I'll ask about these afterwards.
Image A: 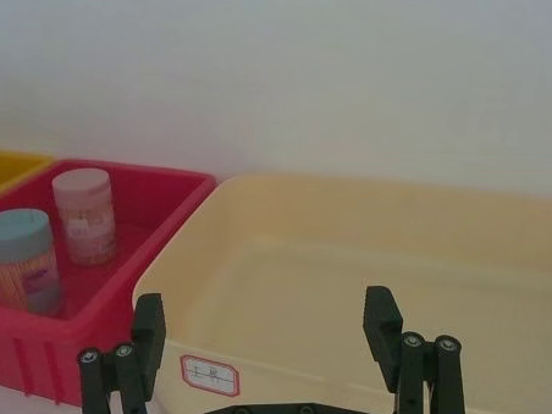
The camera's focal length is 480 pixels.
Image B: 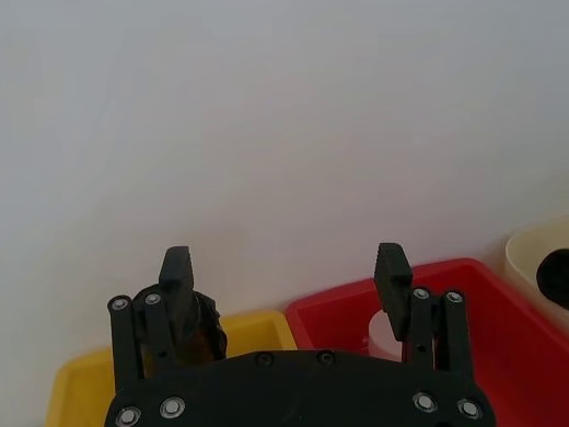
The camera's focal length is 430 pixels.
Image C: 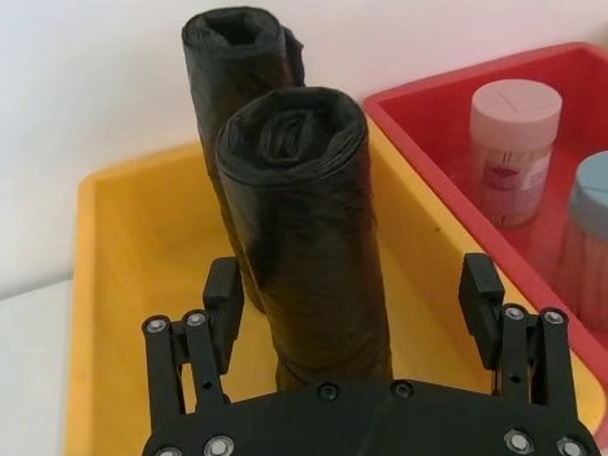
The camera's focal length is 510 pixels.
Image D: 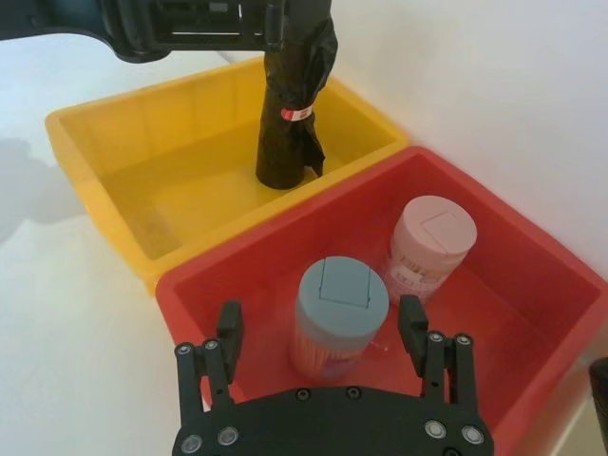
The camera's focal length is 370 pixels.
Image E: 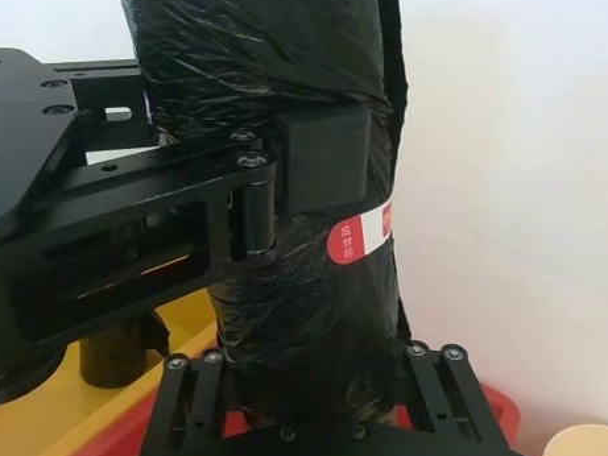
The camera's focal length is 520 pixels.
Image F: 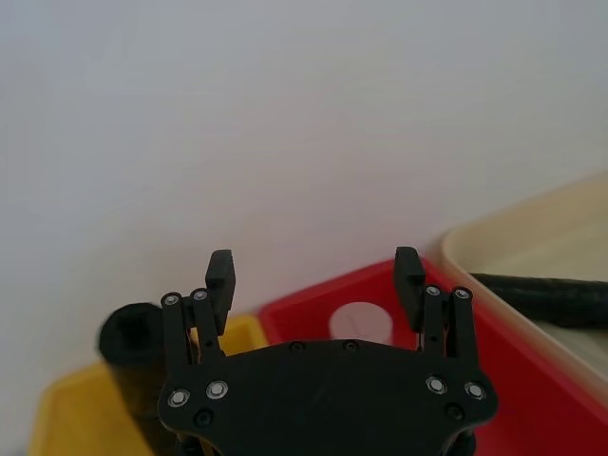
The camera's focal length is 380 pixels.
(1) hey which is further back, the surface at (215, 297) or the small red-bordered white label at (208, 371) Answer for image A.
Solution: the surface at (215, 297)
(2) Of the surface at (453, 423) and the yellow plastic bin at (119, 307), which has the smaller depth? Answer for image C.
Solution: The surface at (453, 423) is nearer the lens.
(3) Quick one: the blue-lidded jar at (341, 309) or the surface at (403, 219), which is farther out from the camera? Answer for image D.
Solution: the surface at (403, 219)
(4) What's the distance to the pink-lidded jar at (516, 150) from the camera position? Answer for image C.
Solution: Roughly 292 millimeters.
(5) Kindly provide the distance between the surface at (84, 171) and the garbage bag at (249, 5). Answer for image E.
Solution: Approximately 41 millimeters.
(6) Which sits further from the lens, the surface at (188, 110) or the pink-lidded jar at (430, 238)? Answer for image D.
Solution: I think the surface at (188, 110).
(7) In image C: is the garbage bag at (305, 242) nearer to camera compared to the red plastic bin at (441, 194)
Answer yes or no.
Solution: yes
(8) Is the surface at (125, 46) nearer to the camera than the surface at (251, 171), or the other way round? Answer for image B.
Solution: It's the surface at (125, 46).
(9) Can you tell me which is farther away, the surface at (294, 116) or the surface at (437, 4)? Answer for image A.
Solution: The surface at (294, 116) is more distant.
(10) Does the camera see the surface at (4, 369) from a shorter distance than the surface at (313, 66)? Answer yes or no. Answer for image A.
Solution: yes
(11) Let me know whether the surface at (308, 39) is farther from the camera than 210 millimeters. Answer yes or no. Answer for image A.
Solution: yes
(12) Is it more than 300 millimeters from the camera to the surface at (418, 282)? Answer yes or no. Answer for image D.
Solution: no
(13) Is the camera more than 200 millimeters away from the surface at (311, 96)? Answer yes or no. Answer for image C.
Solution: no
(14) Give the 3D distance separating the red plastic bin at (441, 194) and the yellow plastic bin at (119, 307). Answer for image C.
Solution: Just about 180 millimeters.
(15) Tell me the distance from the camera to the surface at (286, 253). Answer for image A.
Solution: It's roughly 462 millimeters from the lens.
